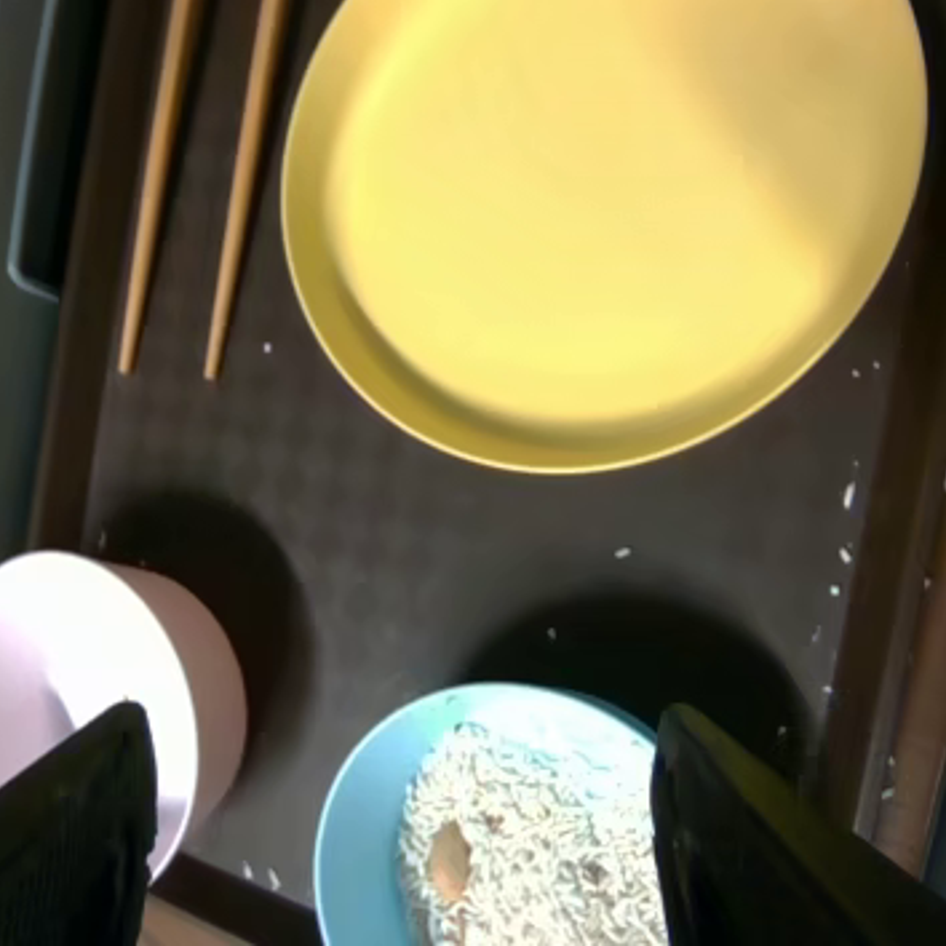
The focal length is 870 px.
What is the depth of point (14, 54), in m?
0.31
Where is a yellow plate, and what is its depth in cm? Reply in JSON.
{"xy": [605, 161], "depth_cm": 26.0}
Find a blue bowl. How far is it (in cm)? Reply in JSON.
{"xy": [535, 714], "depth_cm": 26.0}
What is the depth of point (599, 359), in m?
0.26
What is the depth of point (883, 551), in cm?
22.8
